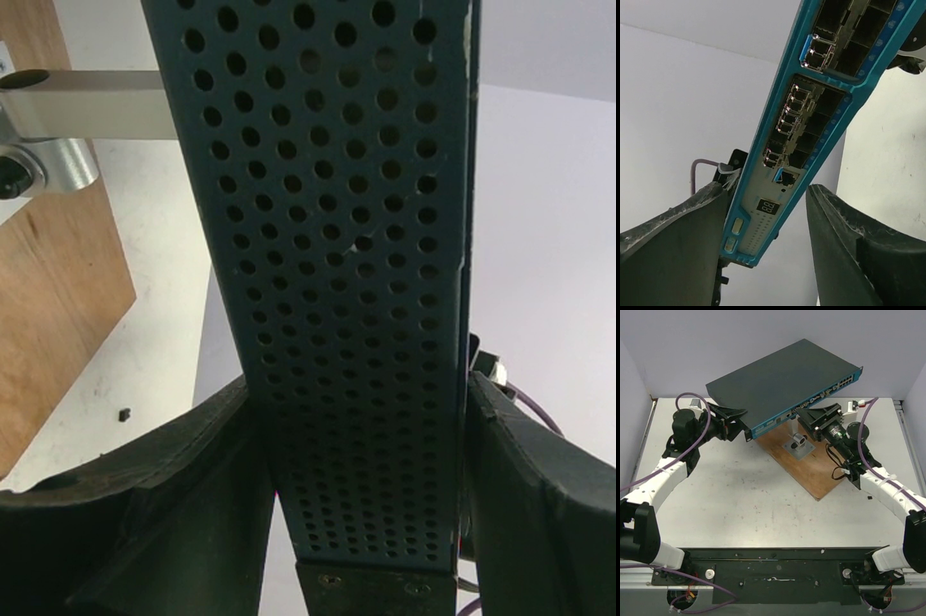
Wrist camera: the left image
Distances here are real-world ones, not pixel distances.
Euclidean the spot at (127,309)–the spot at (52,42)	26 centimeters.
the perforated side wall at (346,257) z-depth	9 centimeters.
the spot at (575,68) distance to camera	76 centimeters.
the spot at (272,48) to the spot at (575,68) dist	84 centimeters.
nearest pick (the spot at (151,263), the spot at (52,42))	The spot at (52,42).
